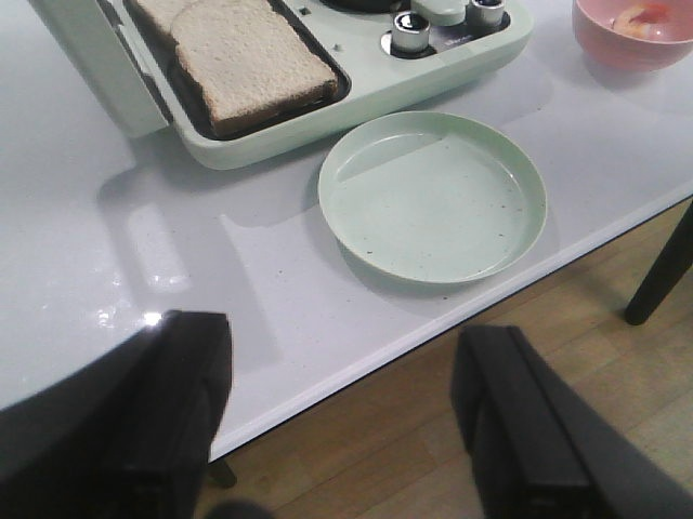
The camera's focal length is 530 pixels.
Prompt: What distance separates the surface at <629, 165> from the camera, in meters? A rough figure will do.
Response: approx. 0.48 m

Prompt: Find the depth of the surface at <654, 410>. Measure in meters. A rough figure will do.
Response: approx. 1.12 m

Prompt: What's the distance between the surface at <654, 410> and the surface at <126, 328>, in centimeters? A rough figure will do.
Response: approx. 113 cm

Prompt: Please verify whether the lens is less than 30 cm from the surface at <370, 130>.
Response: nope

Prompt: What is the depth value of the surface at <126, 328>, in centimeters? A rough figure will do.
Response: approx. 38 cm

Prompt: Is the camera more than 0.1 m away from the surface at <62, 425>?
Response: nope

